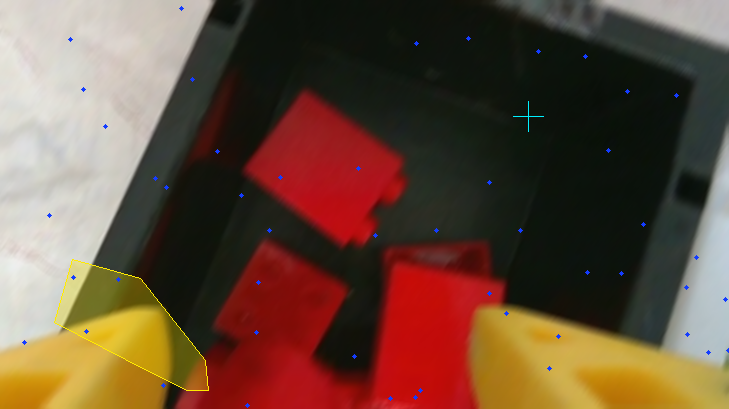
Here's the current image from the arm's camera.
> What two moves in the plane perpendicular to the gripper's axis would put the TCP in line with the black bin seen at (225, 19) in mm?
21 left, 40 up
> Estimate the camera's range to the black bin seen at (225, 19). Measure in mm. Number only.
127
